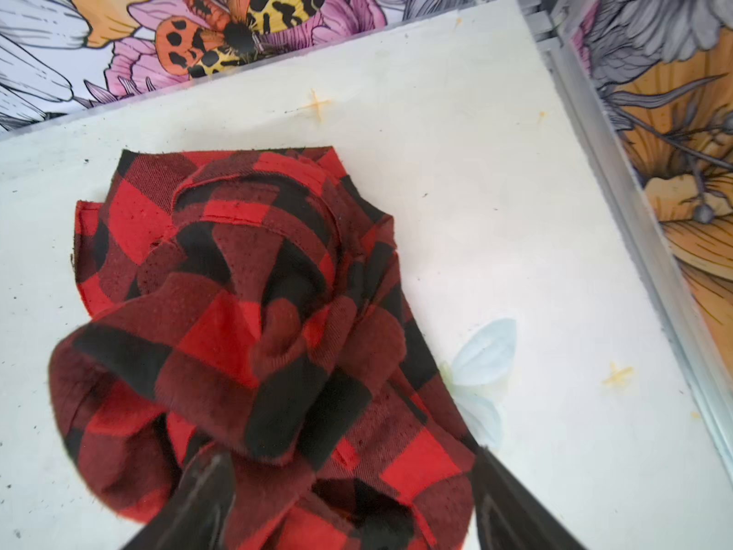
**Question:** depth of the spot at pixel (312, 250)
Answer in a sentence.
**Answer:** The camera's distance to the spot at pixel (312, 250) comes out to 15.2 cm.

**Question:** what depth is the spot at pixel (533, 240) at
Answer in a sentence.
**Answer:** The scene depth at the spot at pixel (533, 240) is 24.4 cm.

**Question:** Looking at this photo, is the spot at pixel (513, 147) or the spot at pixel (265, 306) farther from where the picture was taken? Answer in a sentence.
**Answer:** Measured from the camera, the farther of the spot at pixel (513, 147) and the spot at pixel (265, 306) is the spot at pixel (513, 147).

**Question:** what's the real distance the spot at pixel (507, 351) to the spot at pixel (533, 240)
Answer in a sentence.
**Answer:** The 3D distance between the spot at pixel (507, 351) and the spot at pixel (533, 240) comes to 8.3 cm.

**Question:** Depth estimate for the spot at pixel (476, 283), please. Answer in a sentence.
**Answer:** Along the camera's viewing axis, the spot at pixel (476, 283) is 23.6 cm out.

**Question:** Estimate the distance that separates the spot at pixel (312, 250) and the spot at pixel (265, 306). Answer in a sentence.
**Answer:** The distance of the spot at pixel (312, 250) from the spot at pixel (265, 306) is about 3.5 cm.

